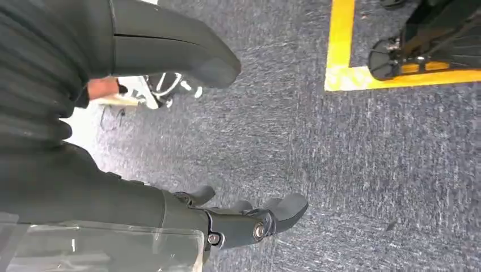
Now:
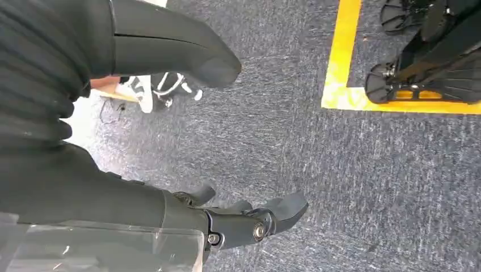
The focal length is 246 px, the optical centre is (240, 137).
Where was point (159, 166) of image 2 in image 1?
[165, 168]
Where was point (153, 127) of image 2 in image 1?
[155, 129]
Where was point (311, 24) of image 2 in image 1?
[306, 7]
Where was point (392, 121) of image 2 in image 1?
[400, 97]
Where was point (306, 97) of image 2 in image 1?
[309, 82]
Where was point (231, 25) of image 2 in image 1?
[225, 18]
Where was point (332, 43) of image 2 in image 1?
[330, 25]
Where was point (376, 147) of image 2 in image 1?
[386, 125]
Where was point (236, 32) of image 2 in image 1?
[230, 25]
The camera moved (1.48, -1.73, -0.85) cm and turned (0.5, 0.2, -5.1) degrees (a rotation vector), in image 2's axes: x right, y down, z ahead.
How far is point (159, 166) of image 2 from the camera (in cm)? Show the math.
In image 1: (165, 168)
Lens distortion: small
Corrected for the turn = (165, 168) rotated by (-0.5, -0.2, 5.1) degrees = (161, 163)
Shift in y = 163 - 166 = -3 px, too small to triangulate
Depth by eye ~ 108.3 cm
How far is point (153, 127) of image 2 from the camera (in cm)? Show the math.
In image 1: (155, 129)
Lens distortion: small
Corrected for the turn = (155, 129) rotated by (-0.5, -0.2, 5.1) degrees = (155, 124)
Shift in y = 124 - 127 = -3 px, too small to triangulate
Depth by eye ~ 117.3 cm
